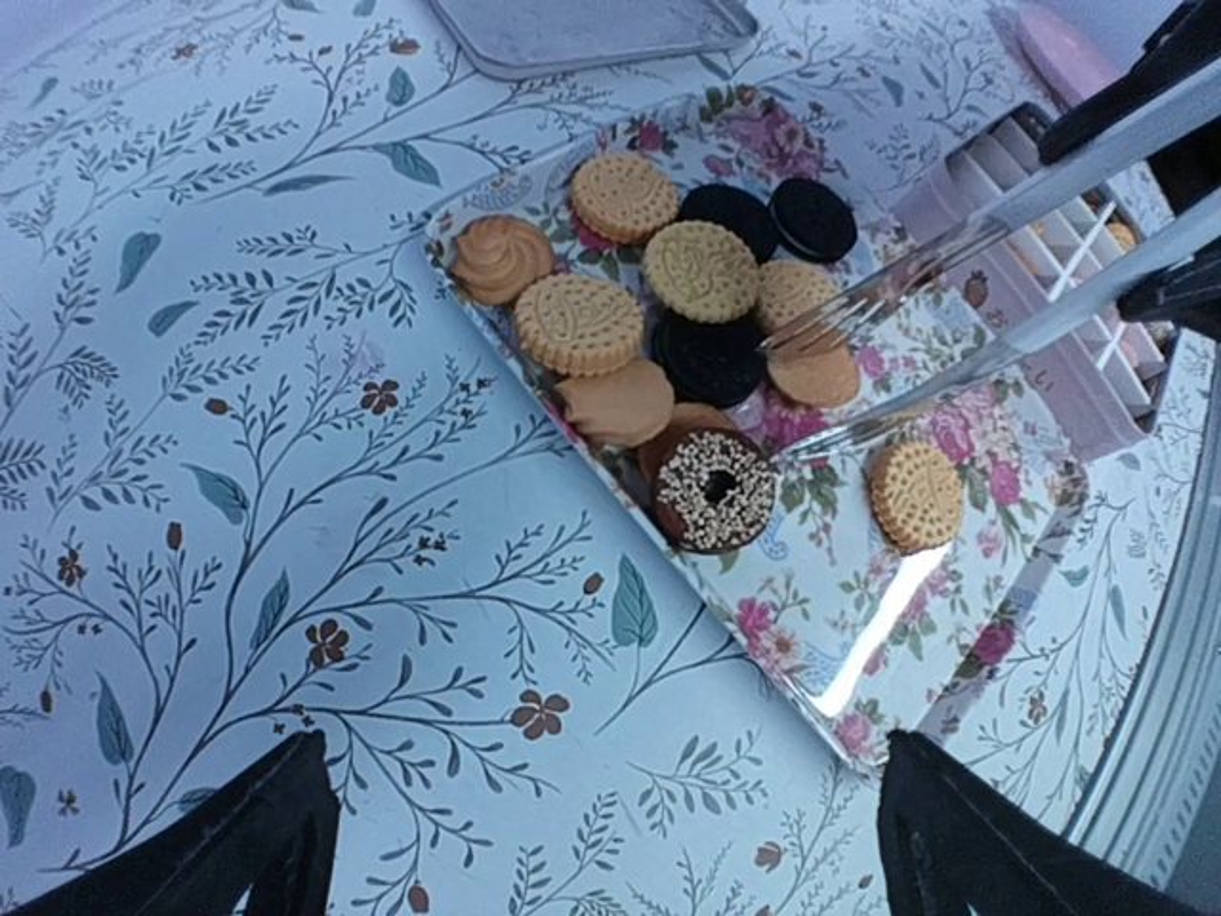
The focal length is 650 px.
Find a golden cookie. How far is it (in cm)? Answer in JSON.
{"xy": [579, 325], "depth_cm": 23.0}
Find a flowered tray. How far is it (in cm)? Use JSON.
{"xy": [863, 630], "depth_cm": 24.0}
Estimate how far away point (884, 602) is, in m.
0.246
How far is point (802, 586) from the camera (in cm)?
24.0
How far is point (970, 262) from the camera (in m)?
0.281
